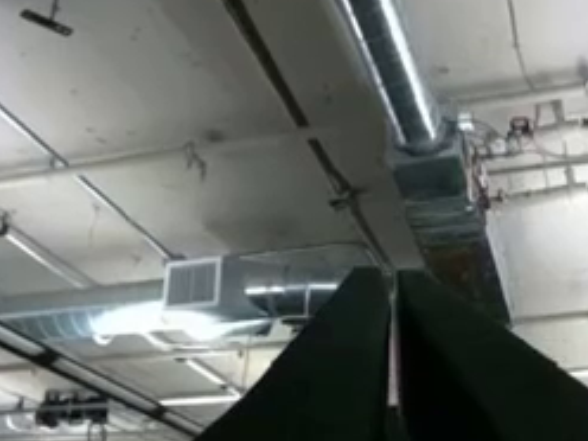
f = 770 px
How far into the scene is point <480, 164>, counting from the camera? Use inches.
112.4 in
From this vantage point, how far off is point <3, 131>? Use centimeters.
280.5 cm
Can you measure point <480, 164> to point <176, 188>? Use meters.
1.199 m
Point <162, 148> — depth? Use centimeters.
287.8 cm
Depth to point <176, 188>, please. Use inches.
122.2 in
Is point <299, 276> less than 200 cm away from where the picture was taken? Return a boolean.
False
